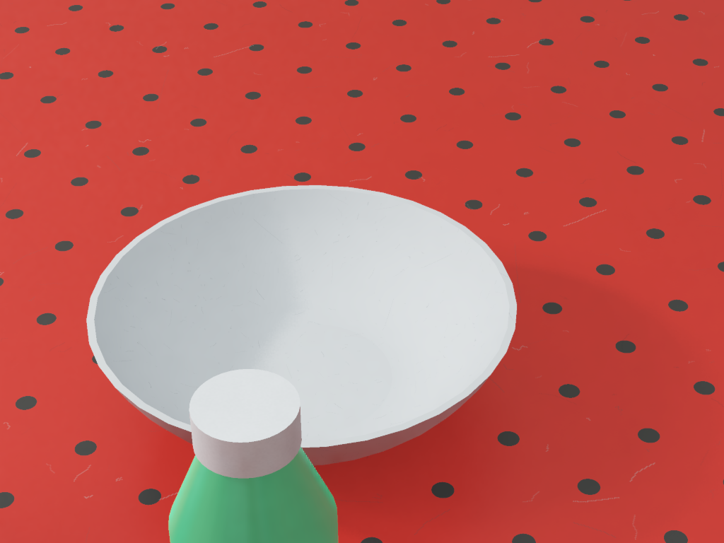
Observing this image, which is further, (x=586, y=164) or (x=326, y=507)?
(x=586, y=164)

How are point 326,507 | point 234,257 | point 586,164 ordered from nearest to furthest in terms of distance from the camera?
1. point 326,507
2. point 234,257
3. point 586,164

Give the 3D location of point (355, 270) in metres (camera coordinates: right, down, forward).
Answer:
(-0.003, 0.000, 0.663)

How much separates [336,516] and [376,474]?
155 millimetres

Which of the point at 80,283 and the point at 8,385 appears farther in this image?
the point at 80,283

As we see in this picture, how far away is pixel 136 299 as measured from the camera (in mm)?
627

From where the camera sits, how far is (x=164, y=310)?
63.6 centimetres

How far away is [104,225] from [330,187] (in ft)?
0.41

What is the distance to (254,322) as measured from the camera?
2.141ft

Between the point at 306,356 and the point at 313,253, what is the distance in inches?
2.19

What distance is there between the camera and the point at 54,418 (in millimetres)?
610

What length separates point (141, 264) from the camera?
24.96 inches

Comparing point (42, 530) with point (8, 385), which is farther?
point (8, 385)

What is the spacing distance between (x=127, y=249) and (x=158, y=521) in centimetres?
12.6

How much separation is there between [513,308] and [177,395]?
141 millimetres

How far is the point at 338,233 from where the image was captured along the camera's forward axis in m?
0.67

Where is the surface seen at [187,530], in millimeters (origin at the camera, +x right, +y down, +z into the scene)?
(-48, 72, 414)

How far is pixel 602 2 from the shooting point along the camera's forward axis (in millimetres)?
912

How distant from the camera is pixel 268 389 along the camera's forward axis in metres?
0.41

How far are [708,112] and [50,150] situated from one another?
35.1cm

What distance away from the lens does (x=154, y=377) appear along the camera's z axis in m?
0.61

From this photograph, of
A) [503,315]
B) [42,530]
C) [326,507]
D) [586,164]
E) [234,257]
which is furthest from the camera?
[586,164]

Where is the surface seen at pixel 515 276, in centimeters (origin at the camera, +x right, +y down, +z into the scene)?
(7.0, 0.2, 68.6)
